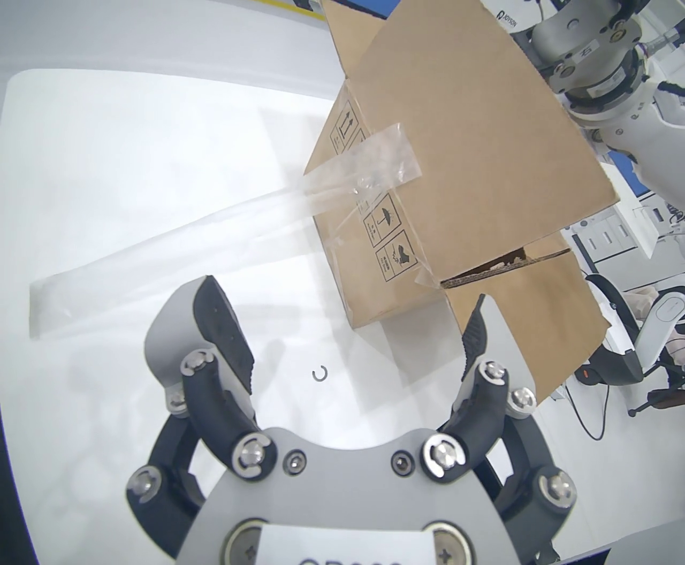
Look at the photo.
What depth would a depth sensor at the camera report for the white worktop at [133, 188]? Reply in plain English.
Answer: I'd say 28.0 cm.
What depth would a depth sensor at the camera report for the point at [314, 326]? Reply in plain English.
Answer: I'd say 32.0 cm.
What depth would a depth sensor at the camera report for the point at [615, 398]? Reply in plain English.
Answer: I'd say 177.7 cm.
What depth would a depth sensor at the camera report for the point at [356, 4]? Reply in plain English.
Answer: I'd say 193.7 cm.
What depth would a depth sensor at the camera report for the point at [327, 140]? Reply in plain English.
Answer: I'd say 30.6 cm.
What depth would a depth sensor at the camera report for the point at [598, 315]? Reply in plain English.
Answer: I'd say 32.5 cm.
